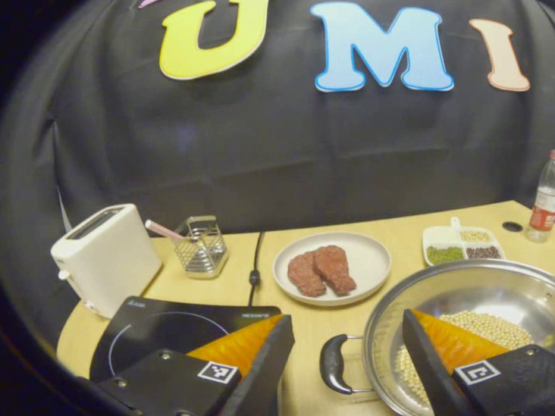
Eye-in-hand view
Between the black induction cooktop at (167,327) and point (496,72), how much farther out is the latter?
1. 11.4 cm 2. 24.1 cm
1
Between the steel pot at (509,289) and point (238,151), how much farther out is the latter?
1. 75.8 cm 2. 39.7 cm
2
Between point (196,76) and point (161,209), how much farther out is the latter?
1. 7.9 cm 2. 28.1 cm 3. 4.2 cm 4. 14.9 cm
4
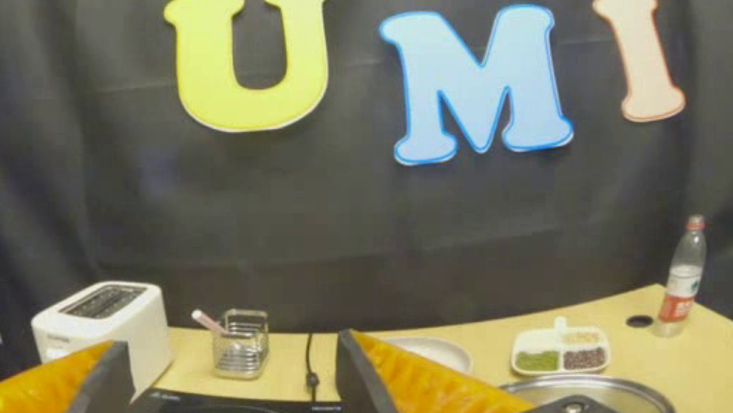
Between point (450,396) and point (435,19), how much farther out is the latter?
1. 170.7 cm 2. 111.3 cm 3. 72.6 cm
3
